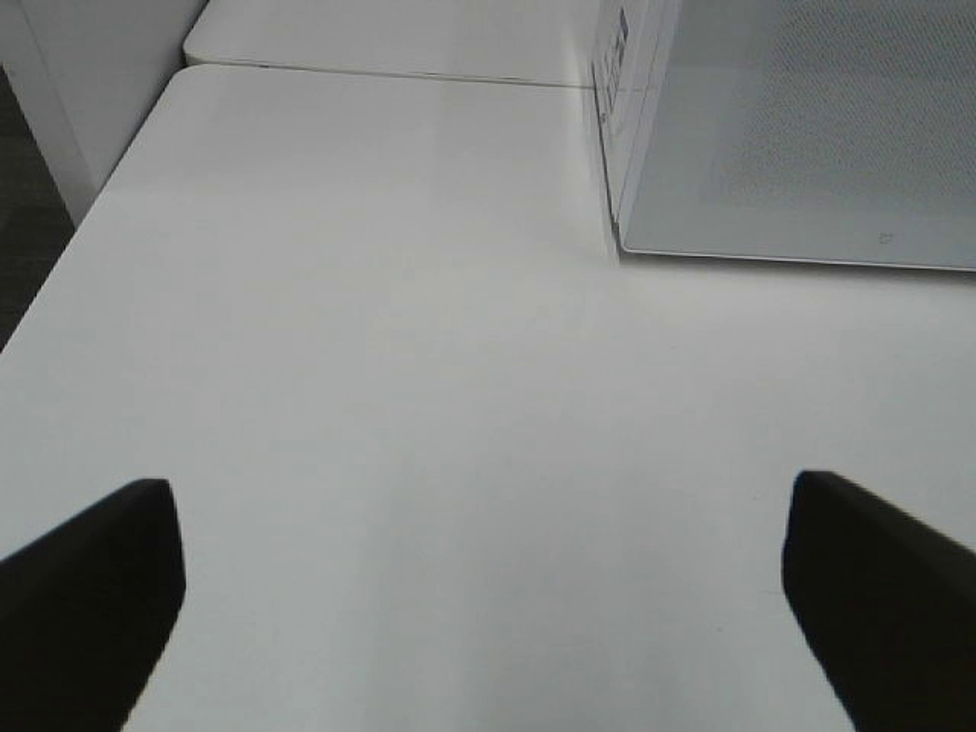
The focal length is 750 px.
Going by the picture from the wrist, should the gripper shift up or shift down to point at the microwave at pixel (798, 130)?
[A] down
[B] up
B
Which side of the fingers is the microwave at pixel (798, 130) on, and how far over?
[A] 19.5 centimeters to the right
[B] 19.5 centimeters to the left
A
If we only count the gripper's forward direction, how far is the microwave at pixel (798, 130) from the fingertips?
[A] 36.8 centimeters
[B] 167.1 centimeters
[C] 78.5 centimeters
A
